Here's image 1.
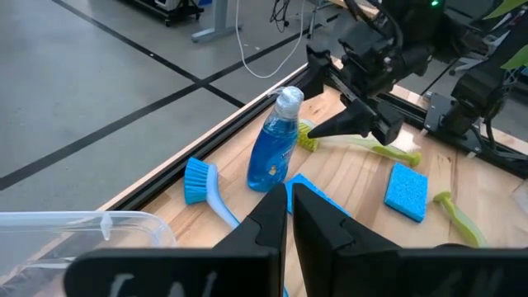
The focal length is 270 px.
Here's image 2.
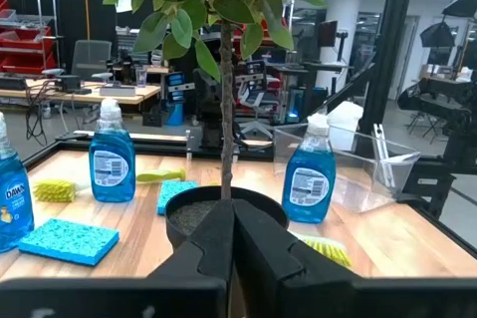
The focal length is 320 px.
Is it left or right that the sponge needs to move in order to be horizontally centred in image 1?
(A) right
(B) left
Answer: B
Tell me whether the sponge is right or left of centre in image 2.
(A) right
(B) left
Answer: B
